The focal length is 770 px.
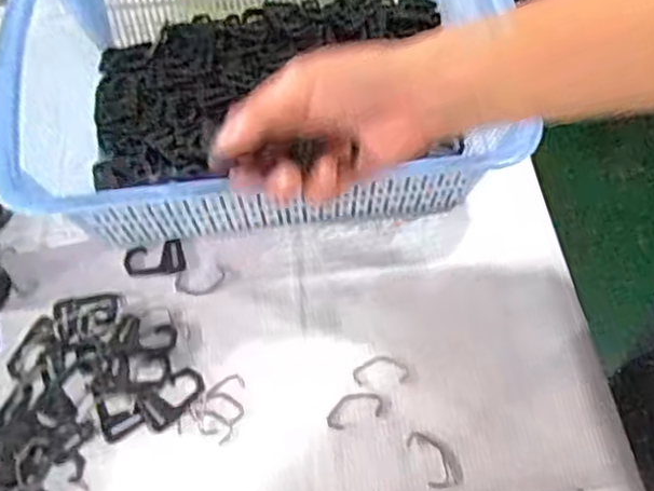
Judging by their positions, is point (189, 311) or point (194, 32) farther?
point (194, 32)

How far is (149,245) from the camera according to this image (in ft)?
1.859

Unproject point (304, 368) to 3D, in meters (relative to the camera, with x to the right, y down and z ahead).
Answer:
(-0.014, 0.081, 0.518)

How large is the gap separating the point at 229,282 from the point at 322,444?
0.135 metres

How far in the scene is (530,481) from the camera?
1.558 feet

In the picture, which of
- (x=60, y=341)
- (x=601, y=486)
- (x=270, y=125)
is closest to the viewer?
(x=270, y=125)

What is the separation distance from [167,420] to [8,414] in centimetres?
9.8

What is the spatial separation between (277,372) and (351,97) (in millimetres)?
214

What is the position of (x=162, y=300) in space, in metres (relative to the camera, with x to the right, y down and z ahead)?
(-0.114, 0.038, 0.549)

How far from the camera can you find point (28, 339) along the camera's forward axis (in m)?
0.537

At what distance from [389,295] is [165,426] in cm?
17.2

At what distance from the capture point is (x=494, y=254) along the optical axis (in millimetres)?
560

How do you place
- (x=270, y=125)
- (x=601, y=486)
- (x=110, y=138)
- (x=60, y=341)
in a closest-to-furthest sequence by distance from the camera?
1. (x=270, y=125)
2. (x=601, y=486)
3. (x=60, y=341)
4. (x=110, y=138)

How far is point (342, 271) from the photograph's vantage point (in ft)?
1.828

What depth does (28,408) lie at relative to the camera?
50.5 cm

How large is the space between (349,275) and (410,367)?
0.081 m

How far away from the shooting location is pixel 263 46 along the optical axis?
0.633 m

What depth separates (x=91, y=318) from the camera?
1.780ft

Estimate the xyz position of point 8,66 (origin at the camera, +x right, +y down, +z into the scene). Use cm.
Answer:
(-21.4, -12.2, 53.1)

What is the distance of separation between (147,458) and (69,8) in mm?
352

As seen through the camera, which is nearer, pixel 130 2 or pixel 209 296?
pixel 209 296

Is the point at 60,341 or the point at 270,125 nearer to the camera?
the point at 270,125

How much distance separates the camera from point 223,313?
21.34 inches
